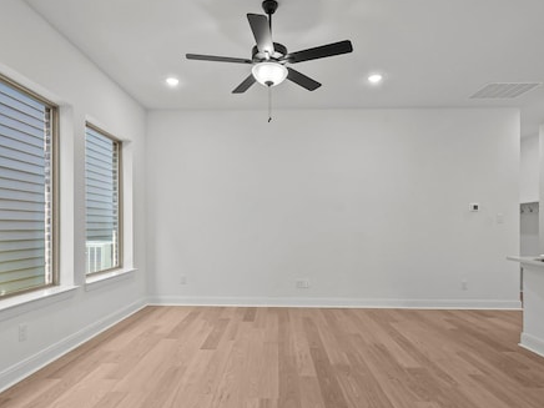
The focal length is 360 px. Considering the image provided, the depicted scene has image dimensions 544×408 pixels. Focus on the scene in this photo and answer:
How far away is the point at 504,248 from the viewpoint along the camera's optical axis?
495cm

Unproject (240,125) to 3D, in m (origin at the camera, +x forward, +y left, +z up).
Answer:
(5.19, 0.45, 1.12)

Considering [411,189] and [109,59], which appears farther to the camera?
[411,189]

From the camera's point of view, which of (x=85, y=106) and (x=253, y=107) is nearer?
(x=85, y=106)

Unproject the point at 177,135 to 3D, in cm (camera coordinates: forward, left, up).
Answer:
(522, 134, 98)

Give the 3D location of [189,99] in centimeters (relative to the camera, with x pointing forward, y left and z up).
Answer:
(477, 108, 136)

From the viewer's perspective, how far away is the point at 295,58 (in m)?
2.61

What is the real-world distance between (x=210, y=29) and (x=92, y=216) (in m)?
2.43

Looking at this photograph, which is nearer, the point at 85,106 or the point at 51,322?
the point at 51,322

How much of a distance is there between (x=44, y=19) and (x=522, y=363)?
188 inches

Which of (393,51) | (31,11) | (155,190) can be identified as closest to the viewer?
(31,11)

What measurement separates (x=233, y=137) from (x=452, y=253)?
3462mm

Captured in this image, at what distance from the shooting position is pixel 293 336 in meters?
3.67

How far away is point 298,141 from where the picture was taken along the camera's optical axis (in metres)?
5.16

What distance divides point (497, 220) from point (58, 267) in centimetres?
535

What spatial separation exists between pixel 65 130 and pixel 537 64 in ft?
15.2

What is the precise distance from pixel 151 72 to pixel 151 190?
1805mm

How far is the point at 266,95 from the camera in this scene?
15.0 ft

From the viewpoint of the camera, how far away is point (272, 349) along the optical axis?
326 centimetres

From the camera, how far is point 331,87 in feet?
14.2

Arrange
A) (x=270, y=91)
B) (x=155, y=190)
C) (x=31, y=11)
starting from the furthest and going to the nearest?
(x=155, y=190) → (x=270, y=91) → (x=31, y=11)

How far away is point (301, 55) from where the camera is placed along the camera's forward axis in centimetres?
257

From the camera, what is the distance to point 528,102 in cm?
478
